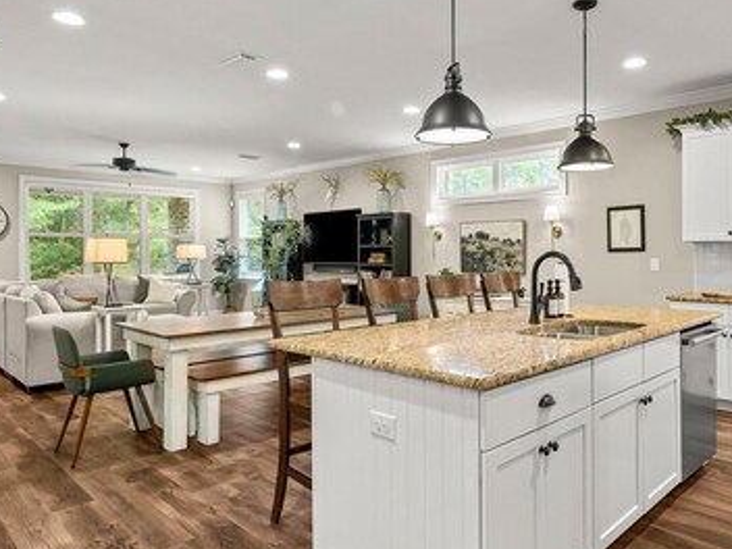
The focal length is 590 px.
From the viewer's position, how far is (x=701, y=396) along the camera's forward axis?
3.14 metres

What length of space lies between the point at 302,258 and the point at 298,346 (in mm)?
6980

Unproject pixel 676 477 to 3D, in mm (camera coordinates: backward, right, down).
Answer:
(-2896, 1576, 1020)

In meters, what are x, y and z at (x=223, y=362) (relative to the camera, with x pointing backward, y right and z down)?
(-4.39, -1.00, 0.63)

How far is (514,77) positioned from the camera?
4.62m

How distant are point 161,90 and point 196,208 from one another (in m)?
6.12

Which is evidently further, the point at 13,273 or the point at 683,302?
the point at 13,273

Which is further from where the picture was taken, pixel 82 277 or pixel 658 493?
pixel 82 277

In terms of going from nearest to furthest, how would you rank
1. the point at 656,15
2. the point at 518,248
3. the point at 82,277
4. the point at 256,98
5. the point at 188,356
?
the point at 656,15, the point at 188,356, the point at 256,98, the point at 518,248, the point at 82,277

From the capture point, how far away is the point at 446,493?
184 cm

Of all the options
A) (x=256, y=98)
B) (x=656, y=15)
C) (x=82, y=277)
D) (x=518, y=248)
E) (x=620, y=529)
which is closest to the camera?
(x=620, y=529)

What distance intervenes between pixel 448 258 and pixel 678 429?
4.48 meters

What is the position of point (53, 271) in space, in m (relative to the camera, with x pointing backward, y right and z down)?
(-9.69, -4.82, -0.08)

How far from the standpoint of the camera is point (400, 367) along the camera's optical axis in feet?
6.18

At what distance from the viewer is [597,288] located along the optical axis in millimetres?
5717

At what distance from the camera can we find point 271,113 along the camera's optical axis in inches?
234

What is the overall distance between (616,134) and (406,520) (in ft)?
15.4

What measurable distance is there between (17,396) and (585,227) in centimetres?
546

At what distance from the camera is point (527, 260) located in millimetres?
6308

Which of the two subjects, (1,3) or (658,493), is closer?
(658,493)

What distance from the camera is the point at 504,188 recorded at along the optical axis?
658 cm

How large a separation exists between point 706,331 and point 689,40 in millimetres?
1969

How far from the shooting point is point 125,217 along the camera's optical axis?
1038 centimetres
